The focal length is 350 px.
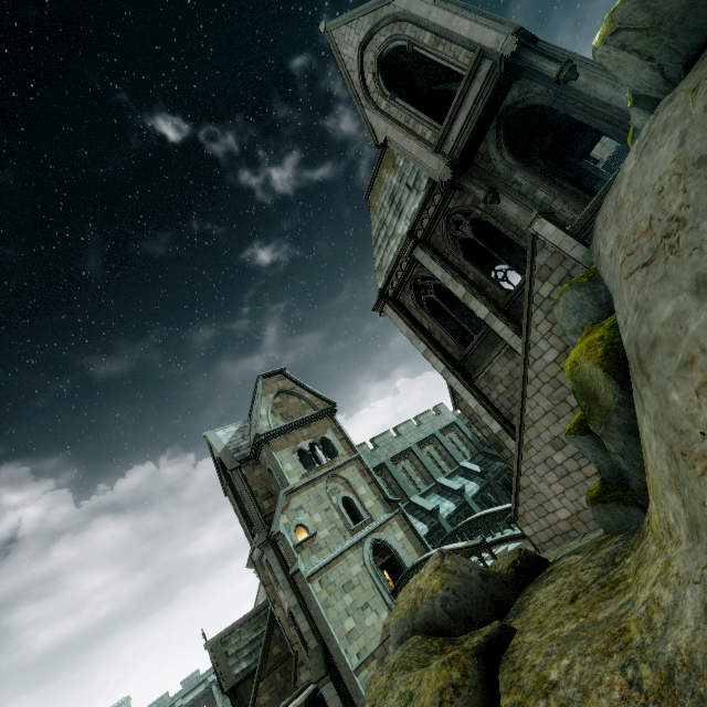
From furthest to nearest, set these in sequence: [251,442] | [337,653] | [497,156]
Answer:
[251,442] > [337,653] > [497,156]

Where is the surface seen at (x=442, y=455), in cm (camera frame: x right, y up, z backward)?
(782, -898, -3108)

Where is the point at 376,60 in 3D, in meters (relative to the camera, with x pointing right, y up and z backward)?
(0.93, 12.04, -14.52)

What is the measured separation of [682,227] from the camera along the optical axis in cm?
465

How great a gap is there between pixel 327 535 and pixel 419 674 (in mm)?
16946

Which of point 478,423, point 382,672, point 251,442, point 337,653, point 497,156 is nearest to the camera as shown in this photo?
point 382,672

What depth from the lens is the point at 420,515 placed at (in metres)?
25.9

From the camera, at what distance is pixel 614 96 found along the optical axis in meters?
9.67

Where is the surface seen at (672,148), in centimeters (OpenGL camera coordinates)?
(465, 299, -516)

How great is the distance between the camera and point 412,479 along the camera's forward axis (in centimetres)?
2850

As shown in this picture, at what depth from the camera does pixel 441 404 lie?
3509 cm

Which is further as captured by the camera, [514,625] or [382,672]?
[382,672]

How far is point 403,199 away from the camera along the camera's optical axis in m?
17.0

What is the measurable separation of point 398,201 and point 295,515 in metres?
18.5

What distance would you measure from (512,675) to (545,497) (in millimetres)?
7945

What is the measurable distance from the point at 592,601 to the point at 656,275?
15.4 ft

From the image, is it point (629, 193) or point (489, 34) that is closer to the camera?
point (629, 193)

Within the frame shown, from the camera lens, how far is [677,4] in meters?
5.41

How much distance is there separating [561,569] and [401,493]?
21493mm

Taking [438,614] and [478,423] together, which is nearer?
[438,614]

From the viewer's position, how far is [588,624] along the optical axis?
15.1ft

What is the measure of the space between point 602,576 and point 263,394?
75.1 feet

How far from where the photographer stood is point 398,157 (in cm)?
1789
